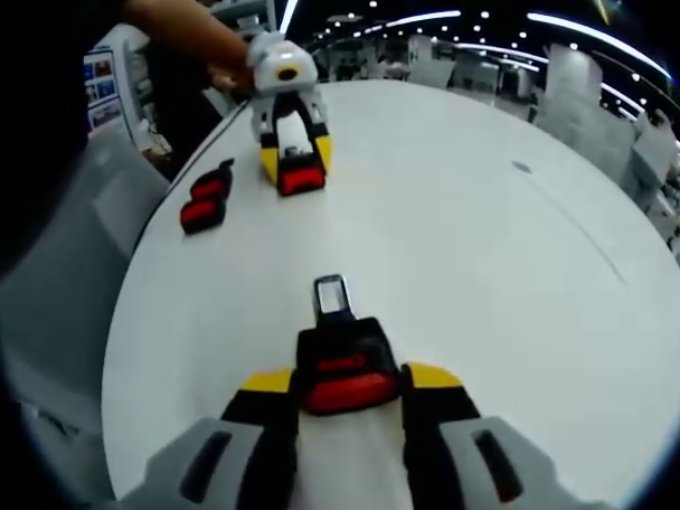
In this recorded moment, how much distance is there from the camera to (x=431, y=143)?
359mm

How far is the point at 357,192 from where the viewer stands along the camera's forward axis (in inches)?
9.95

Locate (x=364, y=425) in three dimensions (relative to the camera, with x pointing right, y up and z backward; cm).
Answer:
(1.3, -9.1, -10.2)

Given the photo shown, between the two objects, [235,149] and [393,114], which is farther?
[393,114]

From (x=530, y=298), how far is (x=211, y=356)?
24.6 centimetres

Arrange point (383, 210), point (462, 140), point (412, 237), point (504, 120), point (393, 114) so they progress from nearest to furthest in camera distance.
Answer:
point (412, 237) → point (383, 210) → point (462, 140) → point (393, 114) → point (504, 120)

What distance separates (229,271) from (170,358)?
0.298 feet

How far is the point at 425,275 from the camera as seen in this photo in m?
0.169

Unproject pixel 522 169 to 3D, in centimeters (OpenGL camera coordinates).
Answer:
(32.0, 15.5, -30.3)

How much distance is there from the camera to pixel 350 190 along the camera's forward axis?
25.7cm

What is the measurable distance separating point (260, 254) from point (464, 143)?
0.407 meters

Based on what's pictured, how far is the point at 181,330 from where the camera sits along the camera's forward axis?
5.83 inches

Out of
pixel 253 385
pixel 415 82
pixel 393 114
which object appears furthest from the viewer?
pixel 415 82

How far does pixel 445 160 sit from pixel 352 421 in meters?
0.343

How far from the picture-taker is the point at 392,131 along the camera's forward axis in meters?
0.407

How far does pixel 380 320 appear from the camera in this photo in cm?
14.7

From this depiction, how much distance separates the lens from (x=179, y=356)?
5.24 inches

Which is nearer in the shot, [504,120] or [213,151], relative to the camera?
[213,151]

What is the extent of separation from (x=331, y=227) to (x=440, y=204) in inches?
4.66

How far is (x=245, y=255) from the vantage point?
0.654 ft

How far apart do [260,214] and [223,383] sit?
0.569 ft

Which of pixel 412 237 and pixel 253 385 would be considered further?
pixel 412 237

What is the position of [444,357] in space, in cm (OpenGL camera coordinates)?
(6.4, -6.2, -12.5)
